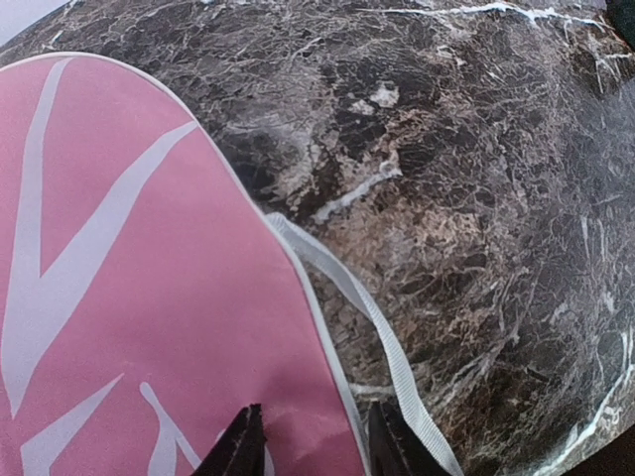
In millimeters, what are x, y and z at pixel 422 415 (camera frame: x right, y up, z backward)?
(43, -67, -113)

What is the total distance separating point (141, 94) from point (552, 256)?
0.645 feet

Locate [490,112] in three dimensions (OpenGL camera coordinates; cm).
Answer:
(9.3, 6.5, -15.0)

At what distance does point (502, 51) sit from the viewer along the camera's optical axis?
0.164 m

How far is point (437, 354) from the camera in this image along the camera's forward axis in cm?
12.0

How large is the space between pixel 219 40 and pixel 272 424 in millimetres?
164

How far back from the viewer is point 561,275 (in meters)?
0.134

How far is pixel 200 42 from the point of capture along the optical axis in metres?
0.141

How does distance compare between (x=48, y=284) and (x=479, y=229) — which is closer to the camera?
(x=48, y=284)

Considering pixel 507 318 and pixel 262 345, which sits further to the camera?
pixel 507 318

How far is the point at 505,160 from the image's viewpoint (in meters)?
0.144

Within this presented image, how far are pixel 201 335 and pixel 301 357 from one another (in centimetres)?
3.1

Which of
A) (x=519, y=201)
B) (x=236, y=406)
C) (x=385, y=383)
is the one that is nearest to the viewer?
(x=236, y=406)

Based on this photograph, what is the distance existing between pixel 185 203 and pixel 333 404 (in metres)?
0.080

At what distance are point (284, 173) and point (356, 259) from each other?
4.3 centimetres

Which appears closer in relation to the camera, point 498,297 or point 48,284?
point 48,284

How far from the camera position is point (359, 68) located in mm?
146

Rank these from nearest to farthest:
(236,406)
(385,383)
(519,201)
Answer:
(236,406) < (385,383) < (519,201)

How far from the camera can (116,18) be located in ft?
0.462

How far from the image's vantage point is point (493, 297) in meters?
0.128

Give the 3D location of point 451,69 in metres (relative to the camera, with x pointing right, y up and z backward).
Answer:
(0.075, 0.089, -0.153)

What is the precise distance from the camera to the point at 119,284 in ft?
0.320

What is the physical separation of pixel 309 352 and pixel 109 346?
65mm
